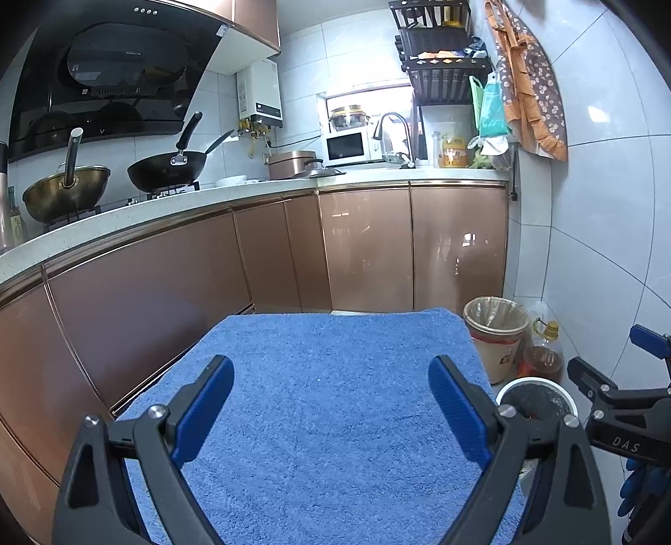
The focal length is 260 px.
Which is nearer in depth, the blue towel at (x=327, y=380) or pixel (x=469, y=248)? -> blue towel at (x=327, y=380)
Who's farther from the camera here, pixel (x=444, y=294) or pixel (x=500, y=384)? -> pixel (x=444, y=294)
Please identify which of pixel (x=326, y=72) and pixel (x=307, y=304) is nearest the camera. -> pixel (x=307, y=304)
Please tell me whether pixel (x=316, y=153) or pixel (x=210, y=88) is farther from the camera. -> pixel (x=316, y=153)
